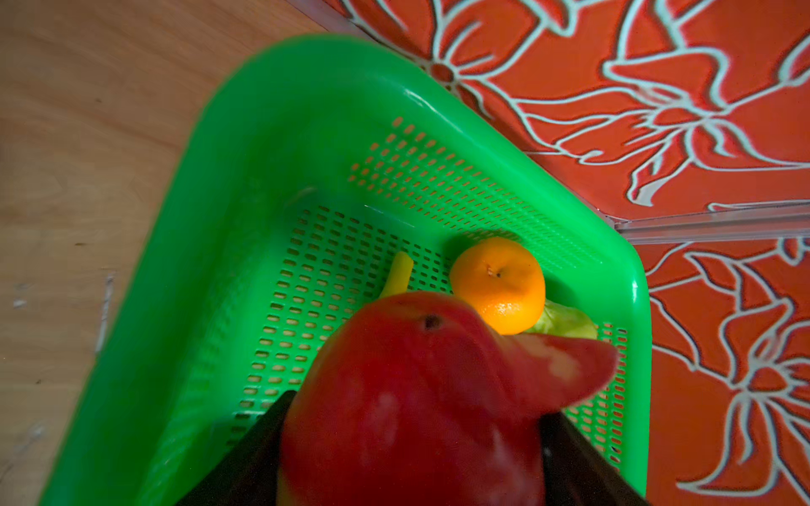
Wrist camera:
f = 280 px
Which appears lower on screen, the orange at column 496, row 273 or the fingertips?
In the picture, the fingertips appear lower than the orange at column 496, row 273.
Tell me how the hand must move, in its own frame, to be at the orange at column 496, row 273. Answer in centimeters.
Go 7.5 centimeters right, 4.2 centimeters down and 14.5 centimeters forward.
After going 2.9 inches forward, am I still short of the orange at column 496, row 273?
Yep
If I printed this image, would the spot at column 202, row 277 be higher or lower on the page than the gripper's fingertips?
In the image, the spot at column 202, row 277 appears higher than the gripper's fingertips.
